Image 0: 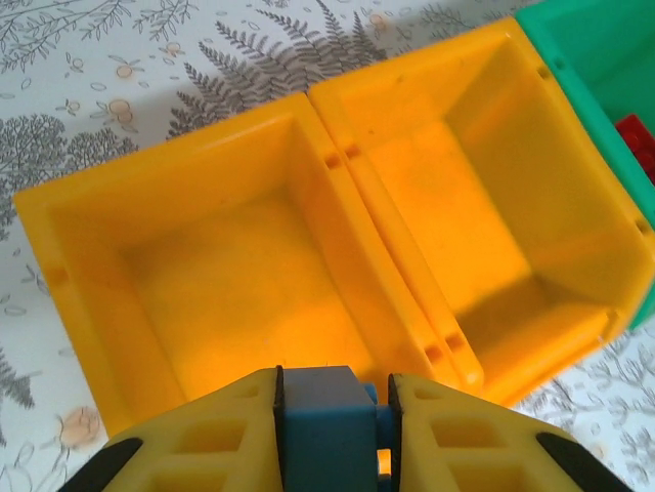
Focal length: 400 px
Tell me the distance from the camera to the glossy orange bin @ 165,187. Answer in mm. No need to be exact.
approx. 169 millimeters
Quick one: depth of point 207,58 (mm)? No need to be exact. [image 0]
approx. 253 millimeters
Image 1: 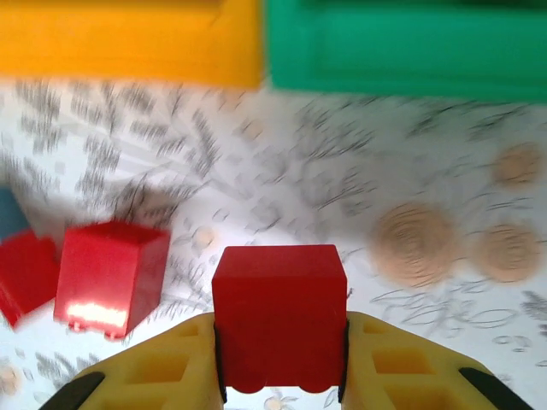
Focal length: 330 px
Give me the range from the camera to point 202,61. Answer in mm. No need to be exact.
approx. 115 millimeters
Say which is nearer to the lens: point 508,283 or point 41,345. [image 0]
point 41,345
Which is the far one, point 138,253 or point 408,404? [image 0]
point 138,253
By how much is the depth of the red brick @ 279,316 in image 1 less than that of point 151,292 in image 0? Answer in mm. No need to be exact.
137 millimeters
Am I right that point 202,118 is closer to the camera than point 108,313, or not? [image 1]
no
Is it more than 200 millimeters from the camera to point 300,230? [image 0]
yes
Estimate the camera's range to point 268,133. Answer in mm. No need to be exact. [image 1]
approx. 151 millimeters
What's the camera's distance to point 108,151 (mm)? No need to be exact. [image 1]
approx. 157 millimeters
